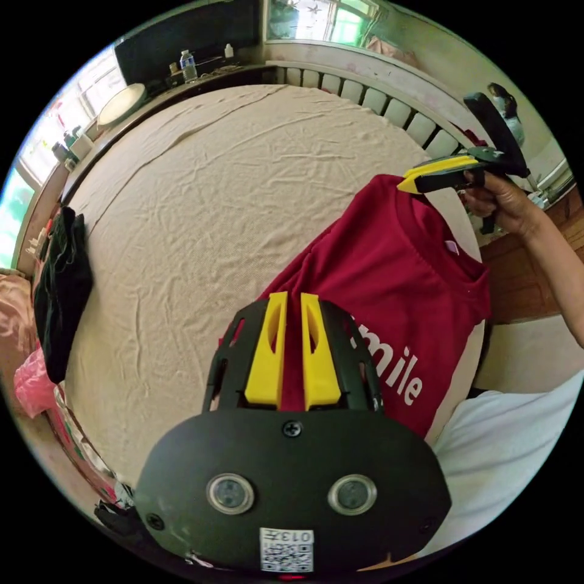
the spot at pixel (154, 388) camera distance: 15.9 centimeters
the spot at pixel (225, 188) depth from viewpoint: 21.1 centimeters
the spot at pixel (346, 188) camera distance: 22.3 centimeters
